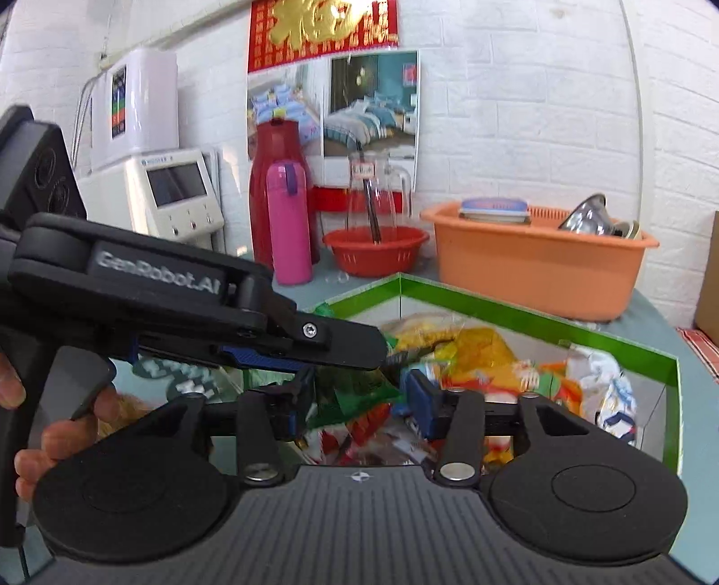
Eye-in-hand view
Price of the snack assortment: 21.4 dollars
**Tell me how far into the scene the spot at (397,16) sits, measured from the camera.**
49.2 centimetres

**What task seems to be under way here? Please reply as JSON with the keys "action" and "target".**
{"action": "grasping an item with a hand-held gripper", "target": "colourful packets in an open box"}

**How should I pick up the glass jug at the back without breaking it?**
Hold it firmly by the handle, support its base, and avoid knocking it against anything hard.

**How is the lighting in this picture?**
Bright and fairly even

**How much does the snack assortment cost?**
The snack assortment costs 21.4 dollars.

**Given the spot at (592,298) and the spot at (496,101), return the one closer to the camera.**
the spot at (592,298)

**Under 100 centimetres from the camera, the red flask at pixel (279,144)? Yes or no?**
yes

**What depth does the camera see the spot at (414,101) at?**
53.5 centimetres

